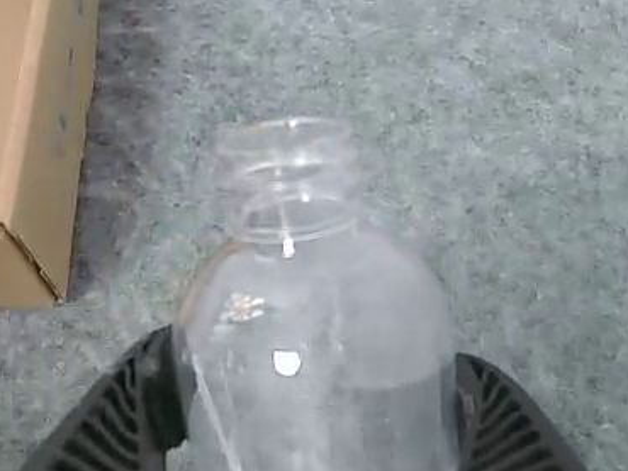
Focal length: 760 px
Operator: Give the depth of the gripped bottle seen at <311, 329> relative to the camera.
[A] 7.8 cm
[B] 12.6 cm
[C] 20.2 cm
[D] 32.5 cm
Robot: B
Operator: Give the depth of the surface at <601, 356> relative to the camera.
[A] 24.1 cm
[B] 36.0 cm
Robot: A
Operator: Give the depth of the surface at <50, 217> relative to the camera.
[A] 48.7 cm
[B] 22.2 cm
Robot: B
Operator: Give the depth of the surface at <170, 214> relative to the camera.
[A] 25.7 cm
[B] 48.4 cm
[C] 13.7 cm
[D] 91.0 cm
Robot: A
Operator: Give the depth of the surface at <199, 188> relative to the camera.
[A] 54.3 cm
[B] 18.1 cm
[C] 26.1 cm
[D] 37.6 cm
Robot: C
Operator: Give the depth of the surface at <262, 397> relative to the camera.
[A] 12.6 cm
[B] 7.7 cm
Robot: A
